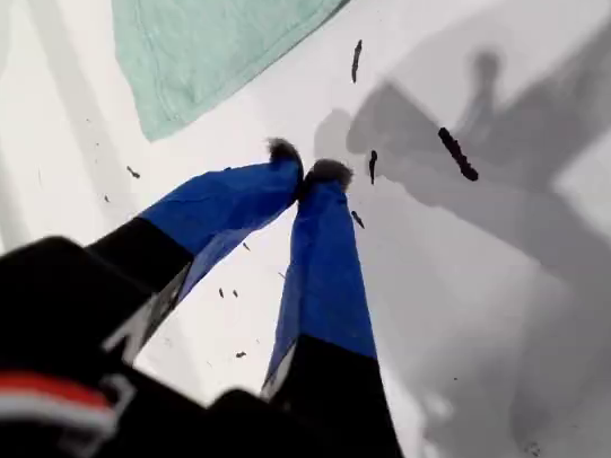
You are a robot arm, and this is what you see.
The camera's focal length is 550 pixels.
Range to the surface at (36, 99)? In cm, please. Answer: approx. 31 cm
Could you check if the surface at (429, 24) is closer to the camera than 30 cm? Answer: yes
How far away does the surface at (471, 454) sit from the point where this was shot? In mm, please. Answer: approx. 158 mm
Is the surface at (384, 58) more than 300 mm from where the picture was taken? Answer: no
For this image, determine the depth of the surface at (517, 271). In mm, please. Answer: approx. 136 mm
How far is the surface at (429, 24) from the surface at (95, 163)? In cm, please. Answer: approx. 20 cm
